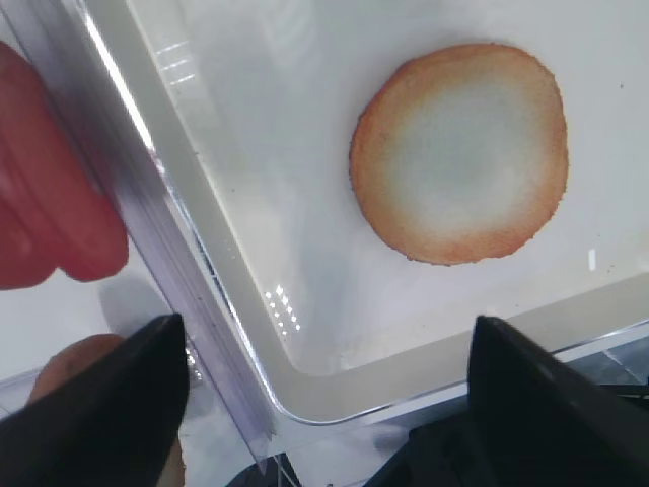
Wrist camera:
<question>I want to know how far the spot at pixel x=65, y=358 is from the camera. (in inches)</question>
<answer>Roughly 7.5 in.</answer>
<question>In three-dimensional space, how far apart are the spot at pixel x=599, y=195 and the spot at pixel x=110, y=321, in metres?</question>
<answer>Roughly 0.243 m.</answer>
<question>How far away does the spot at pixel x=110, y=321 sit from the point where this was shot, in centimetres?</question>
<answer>Roughly 24.3 cm.</answer>
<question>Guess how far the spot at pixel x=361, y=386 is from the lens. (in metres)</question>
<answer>Roughly 0.260 m.</answer>
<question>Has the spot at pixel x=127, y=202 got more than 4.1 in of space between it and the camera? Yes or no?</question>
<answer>Yes.</answer>
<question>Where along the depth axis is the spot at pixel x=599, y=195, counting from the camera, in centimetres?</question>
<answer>Roughly 23.9 cm.</answer>
